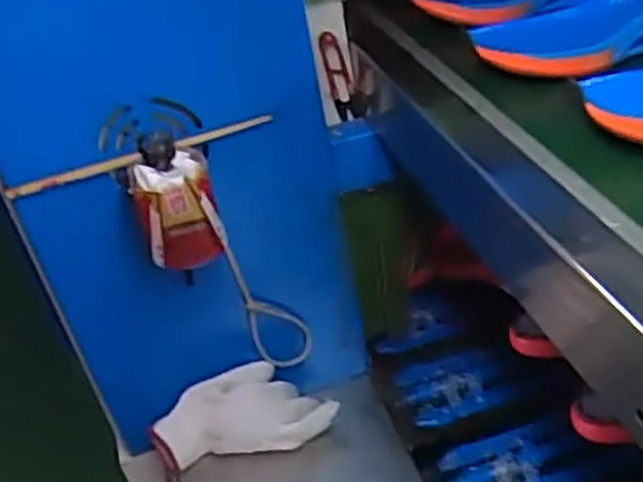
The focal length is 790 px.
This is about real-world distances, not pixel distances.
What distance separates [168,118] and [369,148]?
18.4 centimetres

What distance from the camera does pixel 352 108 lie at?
0.782 m

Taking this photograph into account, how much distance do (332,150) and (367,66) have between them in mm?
87

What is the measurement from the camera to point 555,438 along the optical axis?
80.5cm

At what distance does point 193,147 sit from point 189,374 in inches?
9.89

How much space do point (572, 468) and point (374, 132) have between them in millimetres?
406

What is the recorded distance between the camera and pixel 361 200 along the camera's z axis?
81.1cm

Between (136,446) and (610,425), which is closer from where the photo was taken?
(610,425)

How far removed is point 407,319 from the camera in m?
1.028

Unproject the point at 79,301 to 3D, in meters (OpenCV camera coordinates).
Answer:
(-0.223, 0.058, 0.779)

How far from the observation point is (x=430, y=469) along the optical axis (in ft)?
3.177

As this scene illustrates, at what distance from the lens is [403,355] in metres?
0.973

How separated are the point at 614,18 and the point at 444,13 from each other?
0.518 ft

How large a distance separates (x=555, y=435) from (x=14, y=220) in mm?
565

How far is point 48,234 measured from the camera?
741 millimetres

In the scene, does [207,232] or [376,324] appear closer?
[207,232]

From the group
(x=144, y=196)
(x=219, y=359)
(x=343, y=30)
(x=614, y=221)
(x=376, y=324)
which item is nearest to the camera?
(x=614, y=221)

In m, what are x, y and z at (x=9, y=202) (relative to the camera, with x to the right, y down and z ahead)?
(-0.264, -0.032, 0.725)

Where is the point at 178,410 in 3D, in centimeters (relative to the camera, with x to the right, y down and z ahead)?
(-14.2, 17.3, 82.7)

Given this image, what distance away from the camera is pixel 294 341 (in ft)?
2.803

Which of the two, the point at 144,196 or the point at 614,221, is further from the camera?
the point at 144,196

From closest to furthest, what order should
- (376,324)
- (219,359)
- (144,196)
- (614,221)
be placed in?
(614,221) < (144,196) < (219,359) < (376,324)

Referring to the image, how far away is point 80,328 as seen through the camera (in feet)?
2.605
